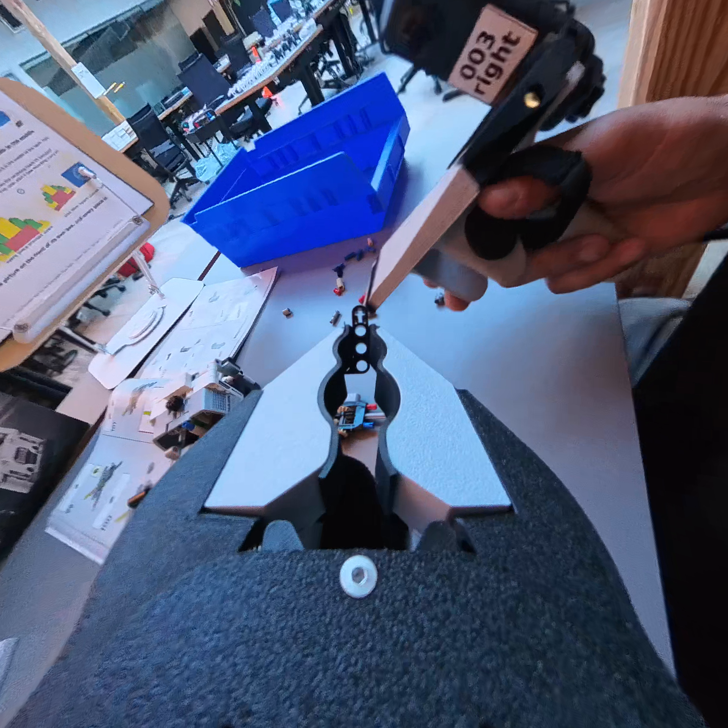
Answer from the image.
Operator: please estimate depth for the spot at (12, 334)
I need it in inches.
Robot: 14.2 inches.
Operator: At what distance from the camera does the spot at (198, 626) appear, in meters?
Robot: 0.044 meters.
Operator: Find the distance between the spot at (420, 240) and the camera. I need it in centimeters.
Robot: 12.9 centimeters.
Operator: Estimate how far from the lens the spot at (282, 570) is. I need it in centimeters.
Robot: 5.0 centimeters.
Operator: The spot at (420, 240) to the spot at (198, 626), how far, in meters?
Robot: 0.132 meters.
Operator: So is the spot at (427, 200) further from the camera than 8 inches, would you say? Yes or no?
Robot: No.
